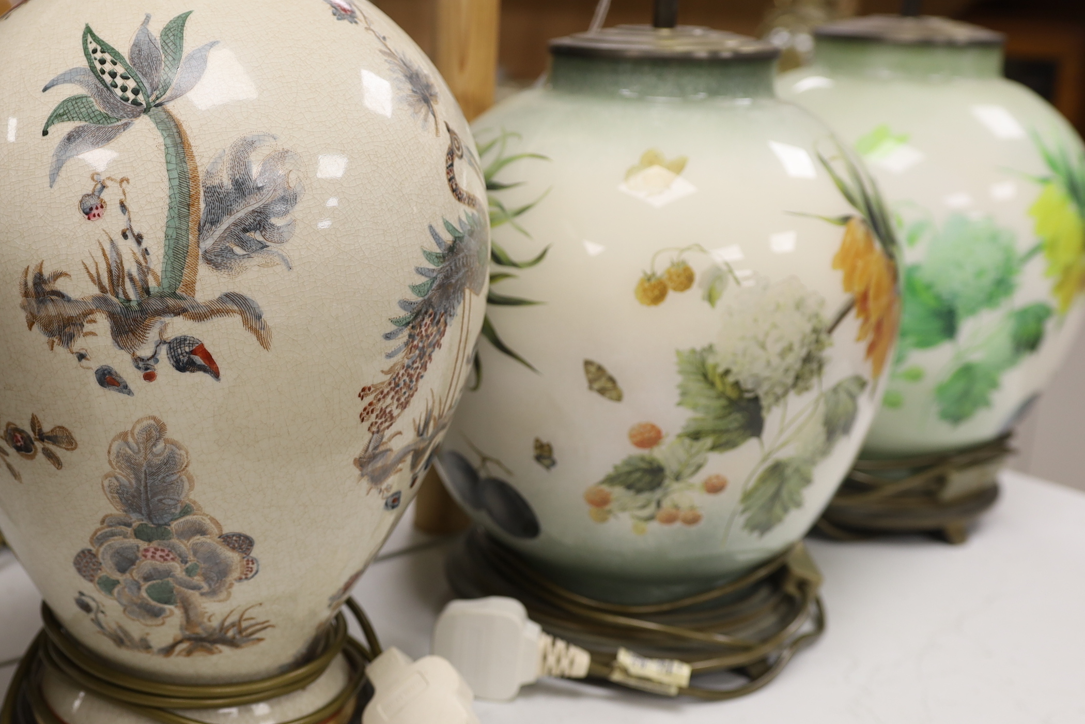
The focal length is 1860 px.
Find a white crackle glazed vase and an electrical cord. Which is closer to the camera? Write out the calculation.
White crackle glazed vase: at (194, 286), depth ~ 73.1 cm
Electrical cord: at (668, 627), depth ~ 94.4 cm
Compare the depths: 73.1 < 94.4
Answer: white crackle glazed vase
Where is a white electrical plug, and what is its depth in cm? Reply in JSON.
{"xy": [502, 647], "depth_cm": 92.6}
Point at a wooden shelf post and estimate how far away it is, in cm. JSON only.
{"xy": [464, 30], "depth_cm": 103.4}
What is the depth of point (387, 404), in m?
0.778
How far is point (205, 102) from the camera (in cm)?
73.7
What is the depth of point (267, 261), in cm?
73.3
